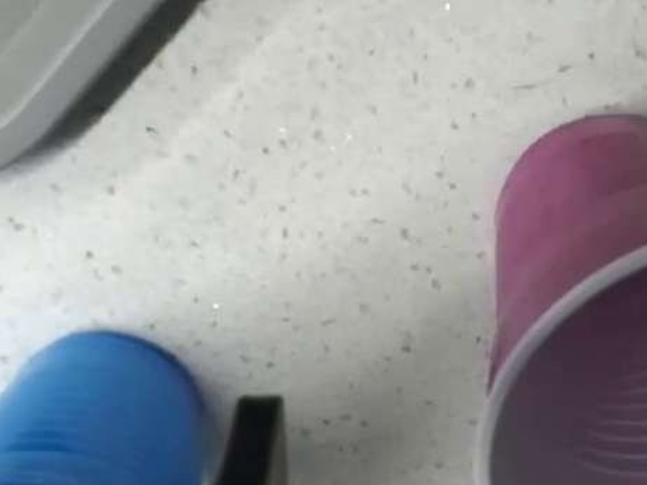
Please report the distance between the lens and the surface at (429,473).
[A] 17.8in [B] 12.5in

B

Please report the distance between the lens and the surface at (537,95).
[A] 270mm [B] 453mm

A

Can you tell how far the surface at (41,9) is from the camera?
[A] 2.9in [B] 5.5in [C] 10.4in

C

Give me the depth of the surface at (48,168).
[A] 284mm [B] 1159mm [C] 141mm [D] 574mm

A

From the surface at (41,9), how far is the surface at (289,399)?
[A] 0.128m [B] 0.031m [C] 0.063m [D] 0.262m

A

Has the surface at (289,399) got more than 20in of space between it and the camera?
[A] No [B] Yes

A

